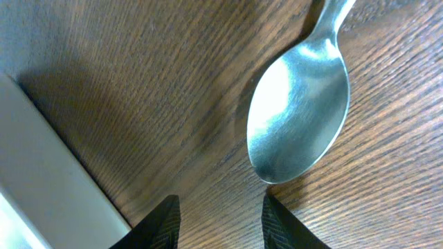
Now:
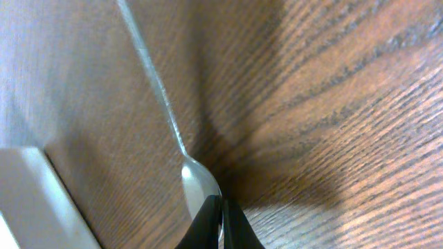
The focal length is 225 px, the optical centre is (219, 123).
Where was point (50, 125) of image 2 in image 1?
[21, 42]
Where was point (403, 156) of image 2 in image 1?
out of view
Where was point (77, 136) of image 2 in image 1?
[62, 49]
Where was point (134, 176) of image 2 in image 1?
[146, 87]
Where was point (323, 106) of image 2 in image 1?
out of view
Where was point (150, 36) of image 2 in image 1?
out of view
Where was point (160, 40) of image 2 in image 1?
out of view
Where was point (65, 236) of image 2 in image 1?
[57, 175]
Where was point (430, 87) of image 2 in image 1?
out of view
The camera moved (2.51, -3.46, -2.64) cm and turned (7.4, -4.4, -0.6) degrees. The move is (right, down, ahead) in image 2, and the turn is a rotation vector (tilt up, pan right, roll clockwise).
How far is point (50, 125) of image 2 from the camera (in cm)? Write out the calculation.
Match in image 1: (21, 42)
Lens distortion: small
Corrected for the turn = (21, 42) rotated by (-7.4, 4.4, 0.6) degrees = (57, 76)
Disparity in y = 76 - 125 = -49 px
Pixels from centre = 76 - 123 = -47 px
Depth = (focal length * move down - pixels from centre * move ahead) / disparity = (225 * (-3.46) - (-47) * (-2.64)) / (-49) = (-778.5 - 124.08) / (-49) = -902.58 / (-49) = 18.4 cm
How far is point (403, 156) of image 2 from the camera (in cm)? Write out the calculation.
Match in image 1: out of view, so can't triangulate
Depth ≈ 6.2 cm
